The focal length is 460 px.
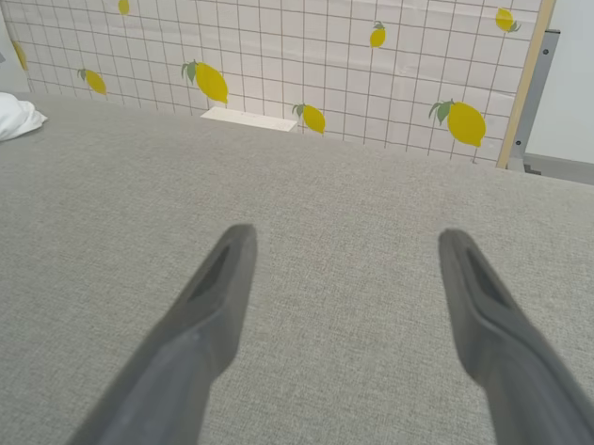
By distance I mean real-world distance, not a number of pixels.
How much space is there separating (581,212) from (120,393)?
0.436m

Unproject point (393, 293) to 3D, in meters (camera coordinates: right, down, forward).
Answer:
(0.067, 0.048, 0.315)

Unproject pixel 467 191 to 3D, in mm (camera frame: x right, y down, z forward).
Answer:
(161, -29, 426)

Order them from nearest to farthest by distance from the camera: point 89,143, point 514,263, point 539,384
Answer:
point 539,384 < point 514,263 < point 89,143

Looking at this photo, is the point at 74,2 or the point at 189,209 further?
the point at 74,2

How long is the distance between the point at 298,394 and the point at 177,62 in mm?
1004

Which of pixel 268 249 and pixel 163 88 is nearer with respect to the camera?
pixel 268 249

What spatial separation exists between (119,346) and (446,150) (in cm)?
83.7

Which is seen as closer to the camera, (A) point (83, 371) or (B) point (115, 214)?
(A) point (83, 371)

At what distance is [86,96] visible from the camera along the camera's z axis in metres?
1.260

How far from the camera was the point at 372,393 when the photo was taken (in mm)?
259

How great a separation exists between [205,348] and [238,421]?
0.184 metres

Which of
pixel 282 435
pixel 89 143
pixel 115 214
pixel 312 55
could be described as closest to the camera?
pixel 282 435

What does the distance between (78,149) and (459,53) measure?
2.322 ft

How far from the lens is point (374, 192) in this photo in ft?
1.364

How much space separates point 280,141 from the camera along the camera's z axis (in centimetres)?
50.9

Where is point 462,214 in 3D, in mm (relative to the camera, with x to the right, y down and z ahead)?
(143, -7, 391)

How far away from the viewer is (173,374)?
0.078 metres

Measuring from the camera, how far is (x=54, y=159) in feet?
1.505

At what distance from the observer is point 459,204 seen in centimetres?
40.5

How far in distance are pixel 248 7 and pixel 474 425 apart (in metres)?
0.934

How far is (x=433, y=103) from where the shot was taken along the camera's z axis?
941mm

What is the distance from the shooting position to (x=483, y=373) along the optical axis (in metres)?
0.081
